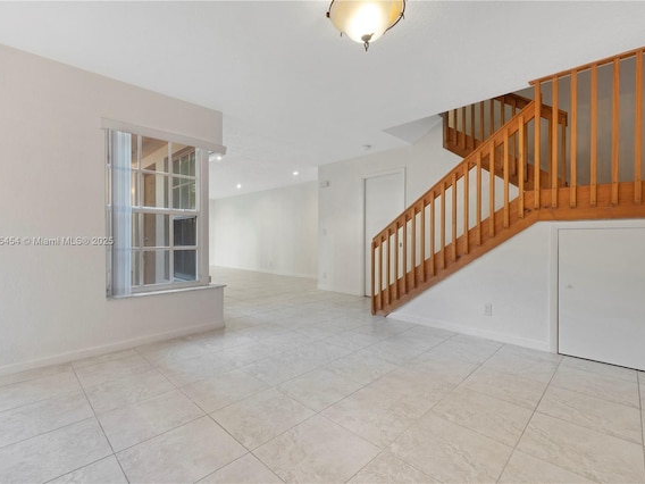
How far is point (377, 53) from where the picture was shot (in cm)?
251

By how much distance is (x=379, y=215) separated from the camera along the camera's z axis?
5617 millimetres

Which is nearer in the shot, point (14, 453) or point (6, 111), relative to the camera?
point (14, 453)

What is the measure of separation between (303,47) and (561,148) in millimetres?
3416

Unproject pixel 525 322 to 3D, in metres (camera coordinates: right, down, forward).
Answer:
(2.16, 0.85, 3.15)

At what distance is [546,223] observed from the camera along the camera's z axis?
3.03 metres

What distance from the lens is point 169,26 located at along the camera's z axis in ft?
7.31

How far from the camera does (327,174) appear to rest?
21.2 ft

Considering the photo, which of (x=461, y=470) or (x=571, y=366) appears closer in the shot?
(x=461, y=470)

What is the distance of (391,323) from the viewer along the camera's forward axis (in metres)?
4.03

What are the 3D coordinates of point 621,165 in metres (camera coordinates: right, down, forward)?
(3.80, -0.97, 3.72)

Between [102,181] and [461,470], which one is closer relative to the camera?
[461,470]

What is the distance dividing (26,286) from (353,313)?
3.60 metres

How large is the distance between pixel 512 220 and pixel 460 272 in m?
0.82

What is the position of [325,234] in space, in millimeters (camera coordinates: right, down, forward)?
(75, -161, 6599)

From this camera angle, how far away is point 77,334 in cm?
284

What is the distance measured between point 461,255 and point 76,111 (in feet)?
13.8

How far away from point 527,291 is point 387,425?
2274mm

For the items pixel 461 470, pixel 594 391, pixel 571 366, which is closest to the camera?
pixel 461 470

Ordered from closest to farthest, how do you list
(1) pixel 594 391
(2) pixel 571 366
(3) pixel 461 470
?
(3) pixel 461 470, (1) pixel 594 391, (2) pixel 571 366

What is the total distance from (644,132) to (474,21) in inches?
121

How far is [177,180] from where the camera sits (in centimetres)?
357

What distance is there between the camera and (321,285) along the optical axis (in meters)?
6.65
